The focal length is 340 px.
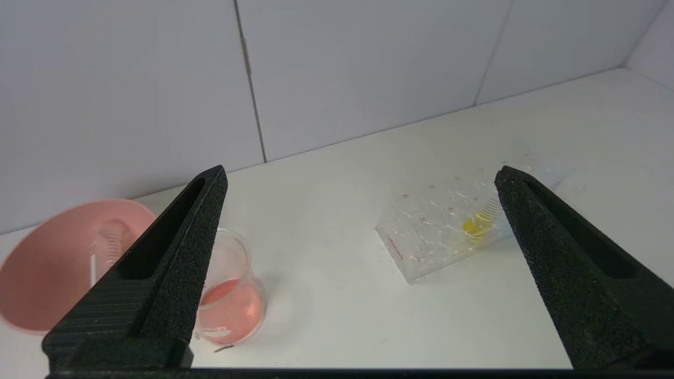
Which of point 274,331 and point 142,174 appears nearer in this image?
point 274,331

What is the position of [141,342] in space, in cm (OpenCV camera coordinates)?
(-3.4, 2.8, 6.0)

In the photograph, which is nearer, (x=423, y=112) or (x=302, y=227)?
(x=302, y=227)

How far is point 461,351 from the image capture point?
35.6 centimetres

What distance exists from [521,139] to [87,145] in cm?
64.2

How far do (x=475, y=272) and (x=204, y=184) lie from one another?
39.3cm

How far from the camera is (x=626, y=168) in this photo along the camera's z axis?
1.767 feet

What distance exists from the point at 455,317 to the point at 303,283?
17.7 cm

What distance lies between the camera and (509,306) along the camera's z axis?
38.9cm

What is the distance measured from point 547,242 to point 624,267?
0.054 feet

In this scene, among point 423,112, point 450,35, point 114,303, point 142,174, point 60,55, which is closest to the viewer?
point 114,303

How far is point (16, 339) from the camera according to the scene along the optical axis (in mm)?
363

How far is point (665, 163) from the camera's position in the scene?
547mm

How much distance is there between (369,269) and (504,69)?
44.4 cm

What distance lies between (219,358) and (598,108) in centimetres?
76.3

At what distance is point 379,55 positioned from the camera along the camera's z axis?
477mm

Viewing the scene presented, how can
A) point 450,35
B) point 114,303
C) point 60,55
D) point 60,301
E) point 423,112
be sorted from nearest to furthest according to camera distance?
point 114,303 < point 60,55 < point 60,301 < point 450,35 < point 423,112

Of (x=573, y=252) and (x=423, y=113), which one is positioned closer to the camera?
(x=573, y=252)

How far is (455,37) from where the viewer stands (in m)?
0.506

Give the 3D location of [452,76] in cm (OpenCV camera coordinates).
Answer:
(19.9, -18.6, 56.6)

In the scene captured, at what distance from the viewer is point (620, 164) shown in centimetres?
54.4

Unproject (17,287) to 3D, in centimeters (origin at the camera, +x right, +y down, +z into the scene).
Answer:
(-31.6, 10.0, 33.6)

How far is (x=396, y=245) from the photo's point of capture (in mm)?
418
